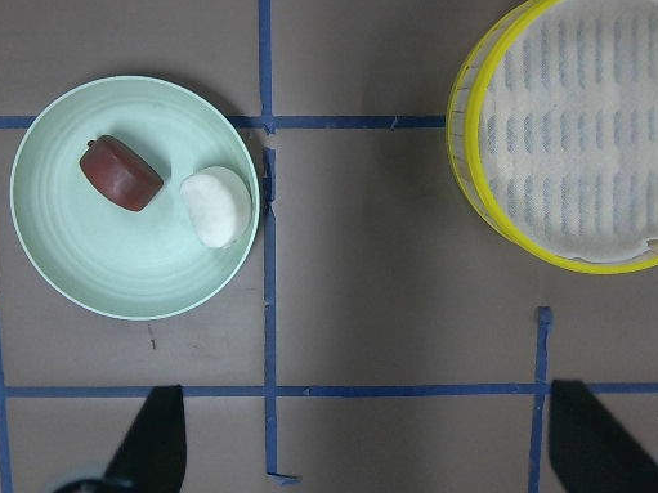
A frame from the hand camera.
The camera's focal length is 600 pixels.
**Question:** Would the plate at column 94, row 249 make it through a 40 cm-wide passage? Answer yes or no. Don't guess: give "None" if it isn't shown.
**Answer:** yes

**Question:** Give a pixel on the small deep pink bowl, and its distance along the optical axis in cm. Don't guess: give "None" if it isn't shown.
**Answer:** None

